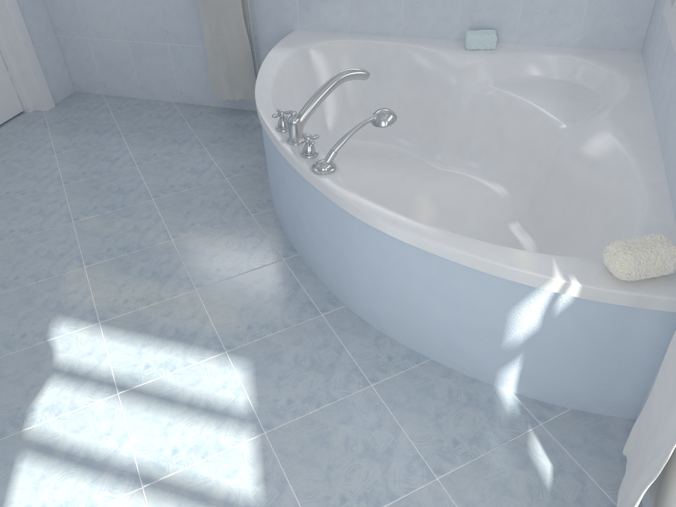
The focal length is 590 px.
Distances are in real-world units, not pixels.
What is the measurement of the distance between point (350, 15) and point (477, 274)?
5.61 feet

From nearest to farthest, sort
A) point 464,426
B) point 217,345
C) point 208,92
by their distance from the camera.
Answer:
point 464,426 < point 217,345 < point 208,92

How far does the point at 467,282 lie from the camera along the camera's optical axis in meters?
1.51

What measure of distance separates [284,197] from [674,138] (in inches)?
49.4

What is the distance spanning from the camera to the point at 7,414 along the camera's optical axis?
1676mm

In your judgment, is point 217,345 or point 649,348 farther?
point 217,345

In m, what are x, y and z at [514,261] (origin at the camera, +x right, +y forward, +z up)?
(0.43, 1.42, -0.02)

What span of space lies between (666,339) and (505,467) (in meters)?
0.50

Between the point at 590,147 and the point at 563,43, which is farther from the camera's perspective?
the point at 563,43

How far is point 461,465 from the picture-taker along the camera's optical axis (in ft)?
4.89

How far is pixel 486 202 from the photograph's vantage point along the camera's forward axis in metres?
2.36

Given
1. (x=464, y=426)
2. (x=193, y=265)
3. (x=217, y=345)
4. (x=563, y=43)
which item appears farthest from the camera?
(x=563, y=43)

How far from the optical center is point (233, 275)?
2.11 m

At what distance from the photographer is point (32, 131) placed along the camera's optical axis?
10.2ft

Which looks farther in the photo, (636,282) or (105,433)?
(105,433)

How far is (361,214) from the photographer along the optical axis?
163 cm

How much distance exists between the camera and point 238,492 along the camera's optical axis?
1459 mm

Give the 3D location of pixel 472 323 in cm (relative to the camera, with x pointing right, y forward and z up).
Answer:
(36, 159, -19)

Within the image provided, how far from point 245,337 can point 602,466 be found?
3.53 ft

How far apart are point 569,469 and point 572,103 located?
1.42m

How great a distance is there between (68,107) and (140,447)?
244 centimetres

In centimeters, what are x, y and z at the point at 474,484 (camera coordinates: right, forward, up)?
(34, 145, -57)

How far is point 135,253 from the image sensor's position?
2.24 metres
